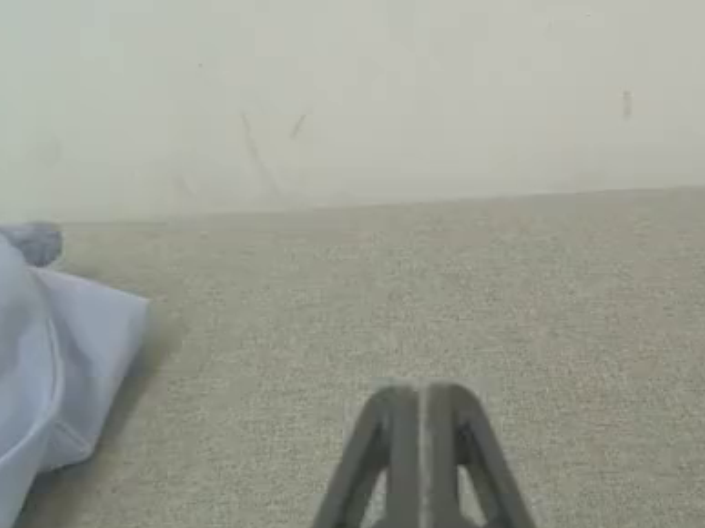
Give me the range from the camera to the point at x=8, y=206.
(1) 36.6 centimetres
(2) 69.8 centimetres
2

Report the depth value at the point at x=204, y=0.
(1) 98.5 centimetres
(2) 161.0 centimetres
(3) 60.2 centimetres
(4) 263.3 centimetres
3

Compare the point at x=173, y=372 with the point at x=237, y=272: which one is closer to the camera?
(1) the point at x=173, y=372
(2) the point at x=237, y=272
1

